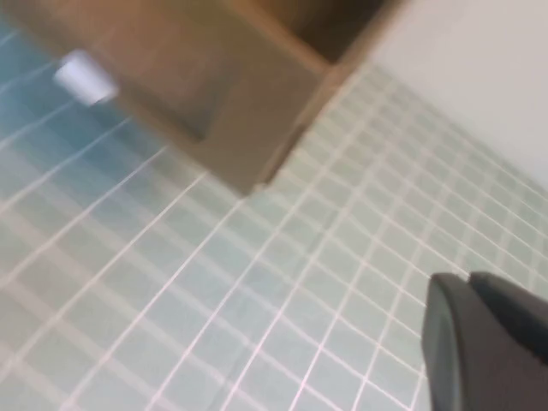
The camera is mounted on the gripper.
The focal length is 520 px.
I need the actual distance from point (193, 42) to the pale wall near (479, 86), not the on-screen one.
54.9 cm.

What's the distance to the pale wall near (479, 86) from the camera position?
72.2 cm.

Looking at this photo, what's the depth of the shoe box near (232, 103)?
30.7 cm.

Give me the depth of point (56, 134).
48.9 cm.

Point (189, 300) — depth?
44.1 cm.

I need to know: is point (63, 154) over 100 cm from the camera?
No.

